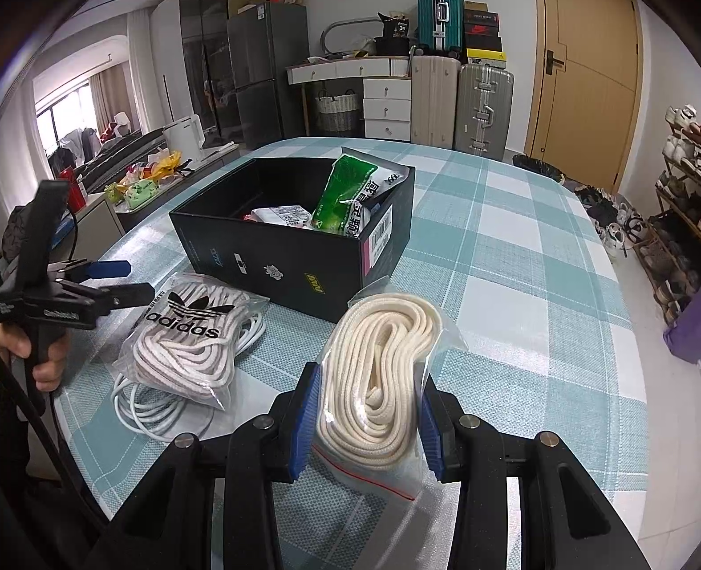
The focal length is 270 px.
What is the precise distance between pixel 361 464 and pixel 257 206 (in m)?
0.273

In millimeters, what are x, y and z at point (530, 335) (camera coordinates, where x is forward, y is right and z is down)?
(167, 132, 35)

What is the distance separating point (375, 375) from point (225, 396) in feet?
0.264

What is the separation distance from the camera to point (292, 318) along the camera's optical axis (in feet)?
0.640

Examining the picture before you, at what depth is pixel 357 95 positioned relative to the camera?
172.2 centimetres

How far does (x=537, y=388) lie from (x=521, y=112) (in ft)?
7.489

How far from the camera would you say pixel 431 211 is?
0.974ft

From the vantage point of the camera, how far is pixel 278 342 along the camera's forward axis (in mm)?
181

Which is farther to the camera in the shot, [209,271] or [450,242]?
[450,242]

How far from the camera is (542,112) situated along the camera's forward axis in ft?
4.542

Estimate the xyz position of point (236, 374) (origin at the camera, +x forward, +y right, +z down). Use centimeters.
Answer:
(16.4, -7.7, 5.8)

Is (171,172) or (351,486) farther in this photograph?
(171,172)

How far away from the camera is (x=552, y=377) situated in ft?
0.461

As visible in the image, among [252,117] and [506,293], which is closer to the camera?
[506,293]

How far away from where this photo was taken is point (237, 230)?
0.165 metres

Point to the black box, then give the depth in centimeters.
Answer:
(290, 245), 15.3 centimeters

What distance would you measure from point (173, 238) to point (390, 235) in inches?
11.45

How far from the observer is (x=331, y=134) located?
190.6 cm
